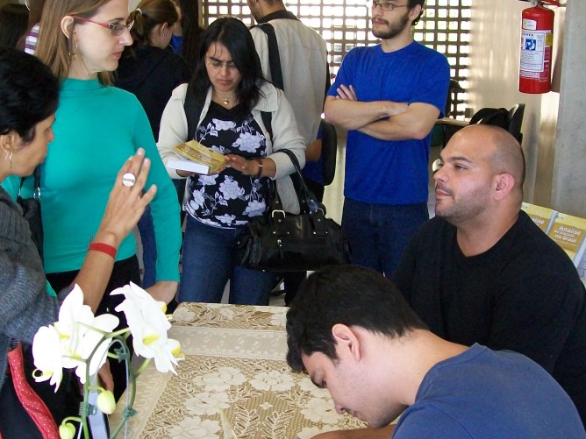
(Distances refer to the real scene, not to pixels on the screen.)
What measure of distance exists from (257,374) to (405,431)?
2.59ft

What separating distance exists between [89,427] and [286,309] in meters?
0.82

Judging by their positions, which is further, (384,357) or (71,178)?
(71,178)

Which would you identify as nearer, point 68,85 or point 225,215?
point 68,85

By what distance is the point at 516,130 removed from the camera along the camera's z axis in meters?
5.01

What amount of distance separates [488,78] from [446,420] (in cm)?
678

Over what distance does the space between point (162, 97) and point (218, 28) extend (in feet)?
3.03

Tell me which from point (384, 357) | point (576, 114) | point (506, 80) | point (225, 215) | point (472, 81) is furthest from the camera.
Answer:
point (472, 81)

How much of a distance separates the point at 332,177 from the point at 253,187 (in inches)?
51.0

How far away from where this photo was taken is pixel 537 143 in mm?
4895

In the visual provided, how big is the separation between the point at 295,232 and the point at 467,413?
182cm

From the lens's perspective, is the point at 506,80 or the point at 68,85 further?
the point at 506,80

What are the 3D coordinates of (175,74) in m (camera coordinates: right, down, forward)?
(-0.54, -0.66, 3.92)

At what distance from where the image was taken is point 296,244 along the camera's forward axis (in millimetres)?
2943

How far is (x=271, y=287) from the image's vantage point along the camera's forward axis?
10.4 ft

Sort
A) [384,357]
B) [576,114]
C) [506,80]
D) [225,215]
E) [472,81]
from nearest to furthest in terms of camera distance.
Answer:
[384,357] → [225,215] → [576,114] → [506,80] → [472,81]

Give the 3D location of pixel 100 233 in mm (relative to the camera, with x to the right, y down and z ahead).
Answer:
(-415, 30, 1828)

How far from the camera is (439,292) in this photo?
6.90 ft

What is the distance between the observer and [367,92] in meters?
3.54

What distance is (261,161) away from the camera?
3023 mm

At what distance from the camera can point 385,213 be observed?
3423mm

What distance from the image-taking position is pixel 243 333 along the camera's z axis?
7.12ft

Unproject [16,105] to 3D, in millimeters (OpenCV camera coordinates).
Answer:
(-503, -207, 1548)
